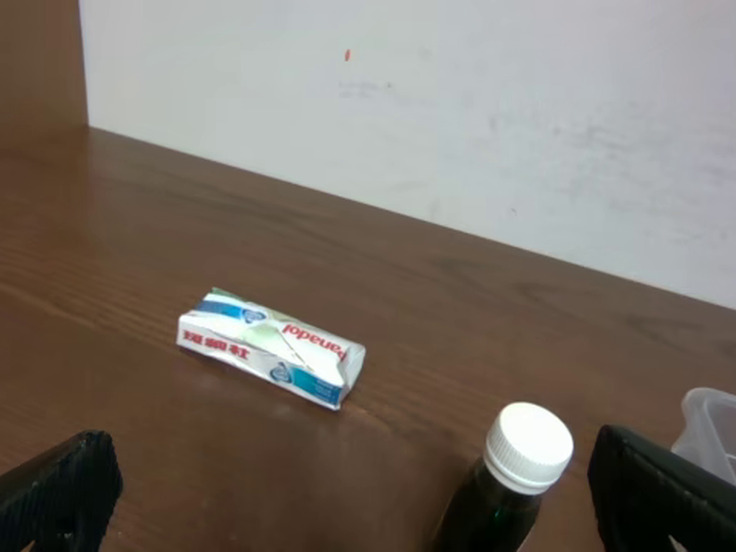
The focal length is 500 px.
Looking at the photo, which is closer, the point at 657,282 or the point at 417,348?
the point at 417,348

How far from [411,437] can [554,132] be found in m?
0.373

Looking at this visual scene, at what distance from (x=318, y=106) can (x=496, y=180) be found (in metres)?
0.222

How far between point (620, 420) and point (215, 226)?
401 mm

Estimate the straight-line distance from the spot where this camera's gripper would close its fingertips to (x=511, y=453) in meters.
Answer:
0.111

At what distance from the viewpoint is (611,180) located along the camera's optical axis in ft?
1.784

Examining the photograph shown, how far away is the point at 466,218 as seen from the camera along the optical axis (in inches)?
23.64

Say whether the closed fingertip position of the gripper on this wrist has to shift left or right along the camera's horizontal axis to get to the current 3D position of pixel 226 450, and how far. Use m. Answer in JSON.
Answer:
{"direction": "left", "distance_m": 0.077}

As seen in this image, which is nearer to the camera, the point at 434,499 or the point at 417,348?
the point at 434,499

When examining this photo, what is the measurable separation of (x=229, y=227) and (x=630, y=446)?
0.474 metres

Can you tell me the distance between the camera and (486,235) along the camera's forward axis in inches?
23.84

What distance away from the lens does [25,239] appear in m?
0.421

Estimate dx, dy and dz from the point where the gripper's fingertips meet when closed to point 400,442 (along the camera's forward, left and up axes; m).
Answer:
(0.224, -0.026, -0.072)

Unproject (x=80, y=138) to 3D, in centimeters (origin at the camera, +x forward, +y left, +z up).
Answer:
(63.3, 37.9, 18.1)

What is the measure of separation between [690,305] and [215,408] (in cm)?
52.4

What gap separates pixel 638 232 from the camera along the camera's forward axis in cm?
56.3

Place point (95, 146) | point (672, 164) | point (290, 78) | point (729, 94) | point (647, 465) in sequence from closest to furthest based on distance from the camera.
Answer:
point (647, 465) < point (729, 94) < point (672, 164) < point (290, 78) < point (95, 146)

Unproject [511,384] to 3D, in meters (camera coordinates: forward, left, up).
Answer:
(0.389, -0.110, -0.083)

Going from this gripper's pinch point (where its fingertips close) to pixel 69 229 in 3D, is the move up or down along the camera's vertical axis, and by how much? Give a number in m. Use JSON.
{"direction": "up", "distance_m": 0.078}

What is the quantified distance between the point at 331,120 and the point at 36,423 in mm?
436

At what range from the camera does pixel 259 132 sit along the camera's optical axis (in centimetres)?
61.1

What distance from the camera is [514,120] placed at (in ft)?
1.768

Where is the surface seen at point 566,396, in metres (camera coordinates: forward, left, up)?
(0.391, -0.152, -0.093)

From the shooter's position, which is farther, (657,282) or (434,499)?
(657,282)

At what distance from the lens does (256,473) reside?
0.909 feet

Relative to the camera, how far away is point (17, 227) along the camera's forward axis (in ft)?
1.426

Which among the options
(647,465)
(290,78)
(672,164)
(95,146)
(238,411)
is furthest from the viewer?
(95,146)
